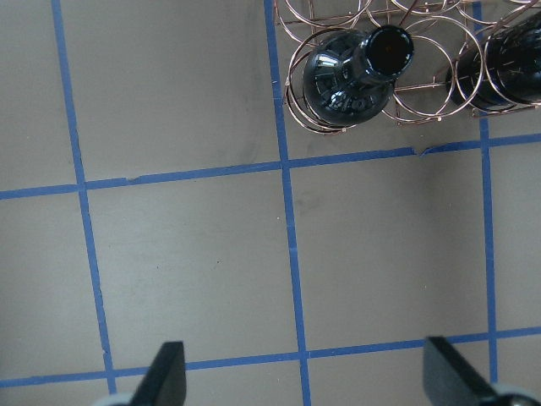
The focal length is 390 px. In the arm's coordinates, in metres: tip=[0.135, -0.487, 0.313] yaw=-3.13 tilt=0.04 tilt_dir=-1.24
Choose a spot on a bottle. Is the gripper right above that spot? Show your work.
Bottle: pixel (513, 50)
Spot straight below the gripper: (286, 237)
Offset right in the picture ≈ 0.183 m
Offset up in the picture ≈ 0.172 m
Picture right, in the arm's axes = (cos(yaw), sin(yaw)) = (cos(-3.13), sin(-3.13)) = (-1.000, -0.012)
Picture up, in the arm's axes = (-sin(yaw), cos(yaw)) = (0.012, -1.000)
Move = offset right · picture right + offset up · picture up = 0.183 · (-1.000, -0.012) + 0.172 · (0.012, -1.000) = (-0.181, -0.174) m
Target = tip + move = (0.135, -0.487) + (-0.181, -0.174) = (-0.046, -0.661) m
Distance to move = √((-0.181)² + (-0.174)²) = 0.251 m
Lined up (within 0.02 m)? 0.251 ≥ 0.02, so no
